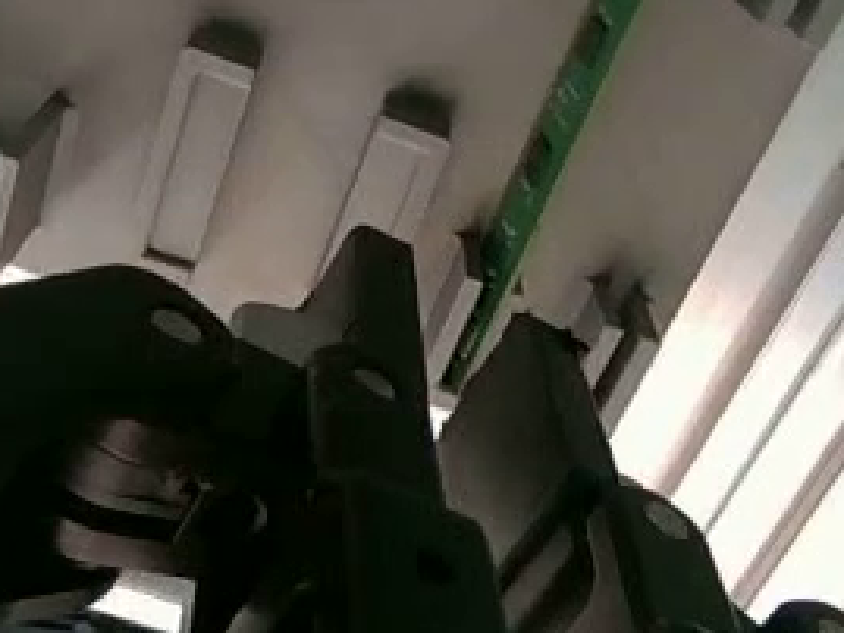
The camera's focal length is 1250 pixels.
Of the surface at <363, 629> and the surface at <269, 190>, the surface at <363, 629> is higher.
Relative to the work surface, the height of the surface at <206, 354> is nineteen centimetres.
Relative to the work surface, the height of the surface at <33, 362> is twenty centimetres.
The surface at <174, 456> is twenty centimetres above the work surface.
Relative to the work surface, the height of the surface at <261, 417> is nineteen centimetres.
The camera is twenty-nine centimetres above the work surface.
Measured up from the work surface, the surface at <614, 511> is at nineteen centimetres.
